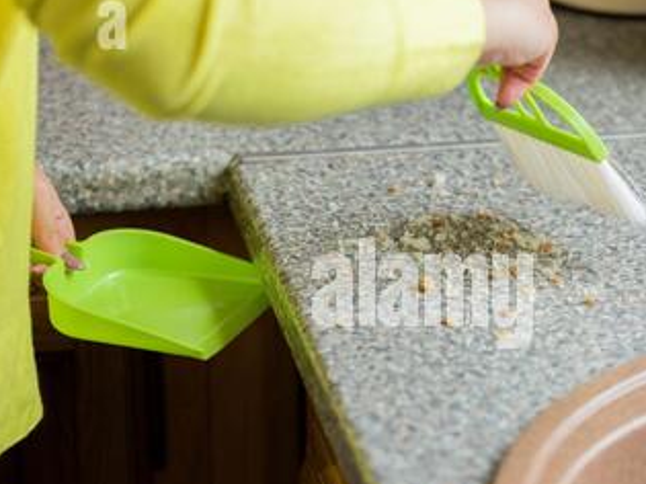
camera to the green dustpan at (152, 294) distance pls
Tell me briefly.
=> Close to 7.7 feet.
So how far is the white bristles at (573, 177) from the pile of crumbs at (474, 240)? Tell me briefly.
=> The distance is about 0.3 feet.
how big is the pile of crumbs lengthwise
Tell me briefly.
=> around 0.6 feet
